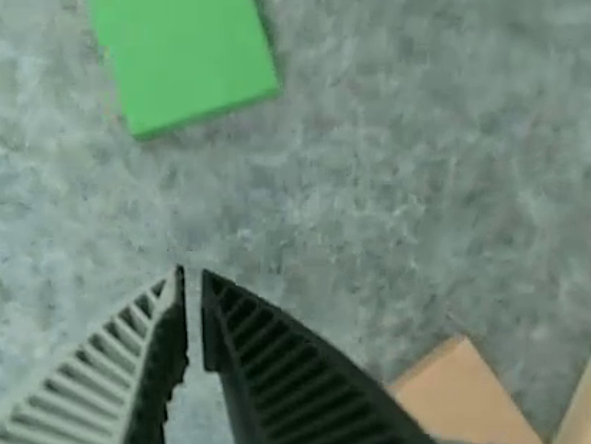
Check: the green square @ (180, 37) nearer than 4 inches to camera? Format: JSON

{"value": false}

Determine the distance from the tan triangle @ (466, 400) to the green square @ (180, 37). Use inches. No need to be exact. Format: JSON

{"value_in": 4}

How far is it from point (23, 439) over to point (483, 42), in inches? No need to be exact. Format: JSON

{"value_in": 5}

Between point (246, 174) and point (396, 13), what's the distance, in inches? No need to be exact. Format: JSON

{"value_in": 2}

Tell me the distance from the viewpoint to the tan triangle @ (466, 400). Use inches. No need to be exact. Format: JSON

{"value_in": 6}

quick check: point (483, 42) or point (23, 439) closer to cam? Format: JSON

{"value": "point (23, 439)"}

